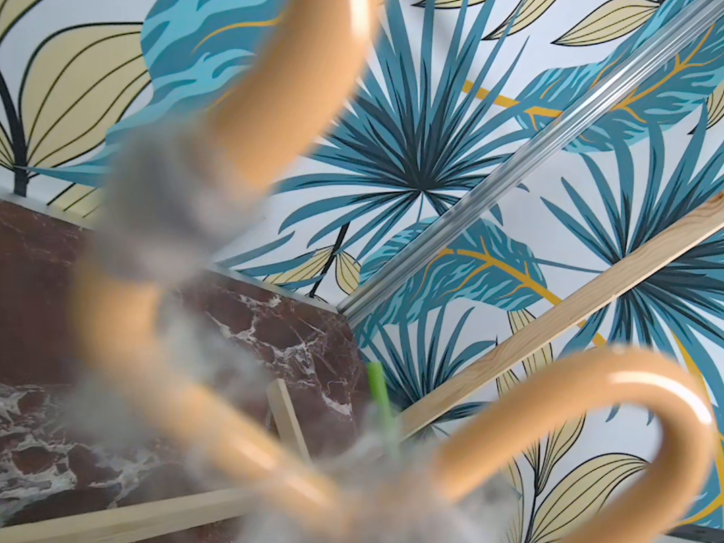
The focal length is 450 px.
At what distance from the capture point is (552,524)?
62.3 centimetres

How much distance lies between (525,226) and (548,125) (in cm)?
16.6

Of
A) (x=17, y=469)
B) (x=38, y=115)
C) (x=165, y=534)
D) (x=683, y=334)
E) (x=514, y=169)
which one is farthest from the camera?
(x=514, y=169)

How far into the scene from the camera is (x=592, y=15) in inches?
25.37

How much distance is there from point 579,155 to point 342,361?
1.733 feet

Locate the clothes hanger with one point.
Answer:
[636,367]

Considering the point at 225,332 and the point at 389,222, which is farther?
the point at 389,222

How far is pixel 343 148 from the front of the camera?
66.2 centimetres

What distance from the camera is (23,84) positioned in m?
0.474

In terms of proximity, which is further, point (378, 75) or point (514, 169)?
point (514, 169)

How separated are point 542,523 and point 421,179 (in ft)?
1.800

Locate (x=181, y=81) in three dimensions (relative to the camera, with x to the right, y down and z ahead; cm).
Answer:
(-17.9, -17.8, 52.1)

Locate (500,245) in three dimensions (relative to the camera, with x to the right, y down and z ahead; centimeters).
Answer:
(25.4, -4.3, 80.0)

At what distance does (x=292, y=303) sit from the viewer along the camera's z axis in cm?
78.4

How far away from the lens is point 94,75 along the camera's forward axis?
0.488 m

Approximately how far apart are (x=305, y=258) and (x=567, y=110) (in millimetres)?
507

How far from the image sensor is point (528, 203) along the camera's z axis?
789 mm

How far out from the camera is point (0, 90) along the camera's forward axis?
18.55 inches
